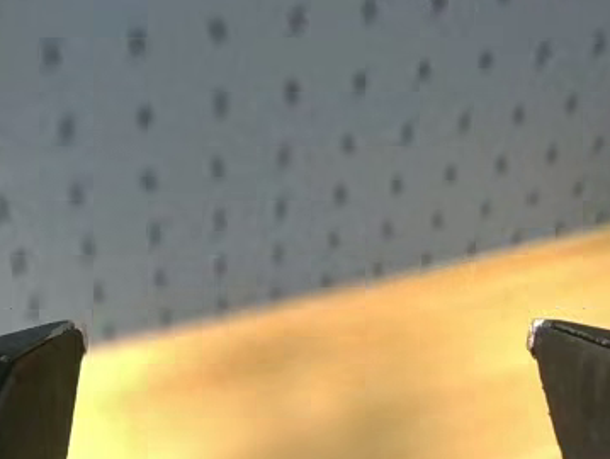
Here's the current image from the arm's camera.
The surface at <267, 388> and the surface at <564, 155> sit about 6.3 inches from each other.
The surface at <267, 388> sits 10.1 inches from the camera.
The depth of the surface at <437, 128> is 10.3 inches.
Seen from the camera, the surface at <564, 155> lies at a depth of 11.6 inches.
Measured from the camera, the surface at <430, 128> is 10.2 inches away.
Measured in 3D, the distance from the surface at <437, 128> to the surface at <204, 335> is 4.9 inches.
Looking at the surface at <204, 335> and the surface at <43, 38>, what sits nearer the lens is the surface at <43, 38>.
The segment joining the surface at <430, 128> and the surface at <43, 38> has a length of 5.6 inches.
